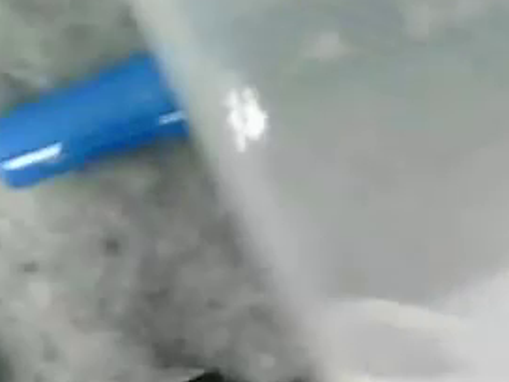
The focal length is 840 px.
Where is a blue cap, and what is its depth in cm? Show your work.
Location: (85, 117)
Edges: (70, 82), (94, 161)
Span in the image = √((94 - 70)² + (161 - 82)²) = 83 px
Real span ≈ 1.1 cm
Depth = focal length × real span / span in the image = 840 × 1.1 / 83 = 11.1 cm
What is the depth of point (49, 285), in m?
0.125
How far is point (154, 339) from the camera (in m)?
0.130
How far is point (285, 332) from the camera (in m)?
0.131
